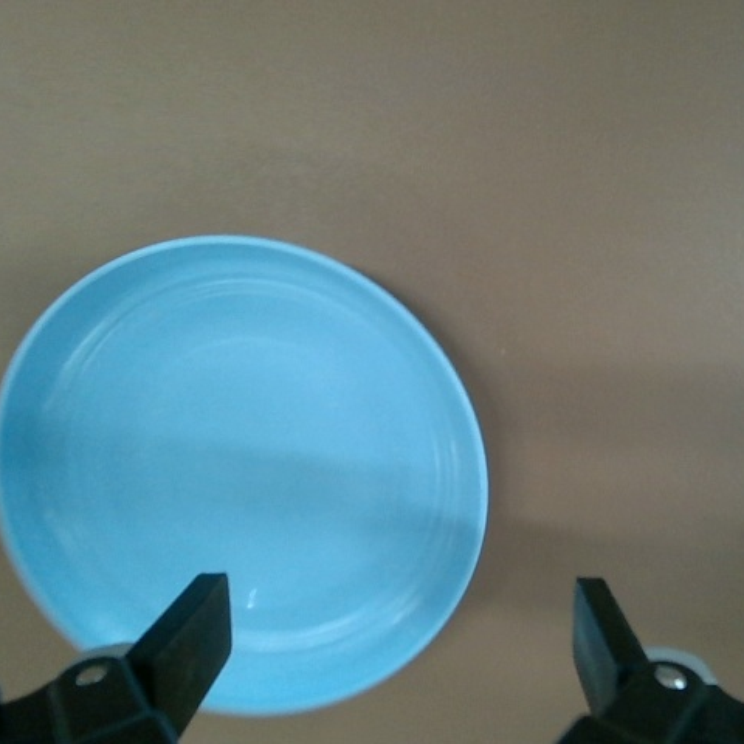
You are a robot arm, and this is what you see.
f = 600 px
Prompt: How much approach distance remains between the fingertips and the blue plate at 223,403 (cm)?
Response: 9.3 cm.

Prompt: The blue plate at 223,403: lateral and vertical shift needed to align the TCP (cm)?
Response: 8.2 cm to the left, 3.7 cm up.

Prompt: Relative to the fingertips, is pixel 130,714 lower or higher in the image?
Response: Lower.

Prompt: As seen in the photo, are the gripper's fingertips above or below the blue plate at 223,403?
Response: Below.

